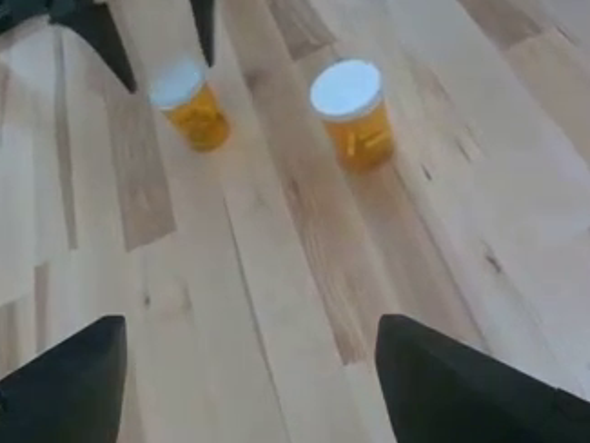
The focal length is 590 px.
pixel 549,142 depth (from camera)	40 cm.
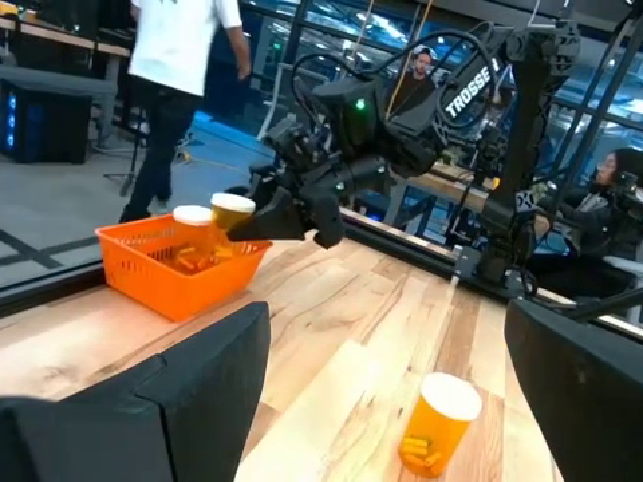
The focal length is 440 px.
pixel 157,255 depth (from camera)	48 cm.
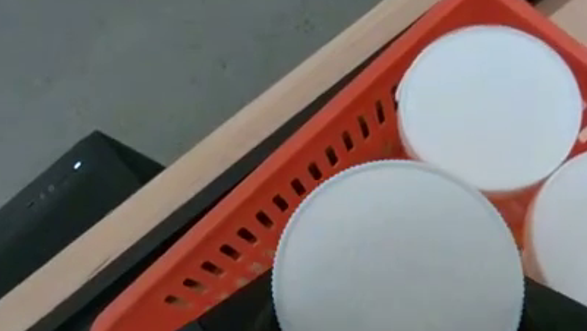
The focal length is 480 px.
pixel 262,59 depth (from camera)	118 cm.
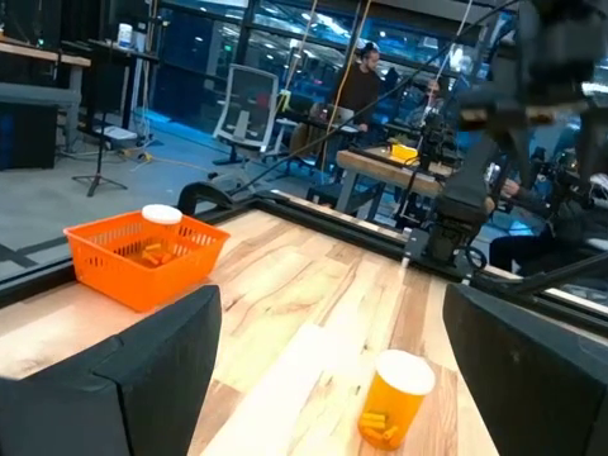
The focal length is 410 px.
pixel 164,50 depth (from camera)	400 cm.
